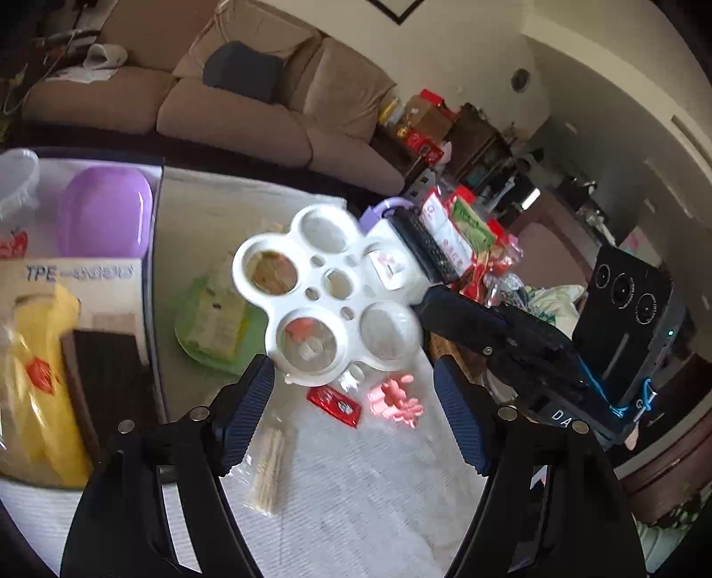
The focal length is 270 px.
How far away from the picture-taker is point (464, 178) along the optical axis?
2324mm

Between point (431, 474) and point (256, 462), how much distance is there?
0.254 meters

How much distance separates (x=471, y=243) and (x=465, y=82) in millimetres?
2312

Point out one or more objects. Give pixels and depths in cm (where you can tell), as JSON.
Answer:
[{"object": "table", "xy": [356, 480], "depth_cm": 26.3}, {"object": "white ring holder", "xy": [327, 294]}, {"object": "beige sofa", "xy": [232, 111], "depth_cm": 76.8}, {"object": "counter", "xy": [378, 489], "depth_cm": 26.7}]

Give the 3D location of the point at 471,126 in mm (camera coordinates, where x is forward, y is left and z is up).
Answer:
(2013, -1057, 1455)

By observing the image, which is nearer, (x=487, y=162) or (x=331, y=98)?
(x=331, y=98)

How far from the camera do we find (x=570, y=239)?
4.879ft

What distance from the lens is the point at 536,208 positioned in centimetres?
166.4

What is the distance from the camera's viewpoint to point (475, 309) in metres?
0.132

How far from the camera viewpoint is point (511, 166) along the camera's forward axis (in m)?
2.576

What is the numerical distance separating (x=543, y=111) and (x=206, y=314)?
4.178 metres

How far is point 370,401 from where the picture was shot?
35.8 centimetres

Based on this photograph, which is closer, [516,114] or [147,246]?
[147,246]

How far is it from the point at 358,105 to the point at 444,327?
164.1cm

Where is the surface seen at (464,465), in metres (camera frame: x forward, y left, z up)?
(0.364, -0.185, -0.300)

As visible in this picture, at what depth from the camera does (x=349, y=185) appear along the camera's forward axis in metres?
1.240

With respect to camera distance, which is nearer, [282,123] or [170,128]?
[170,128]

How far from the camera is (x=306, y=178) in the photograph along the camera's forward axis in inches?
42.97
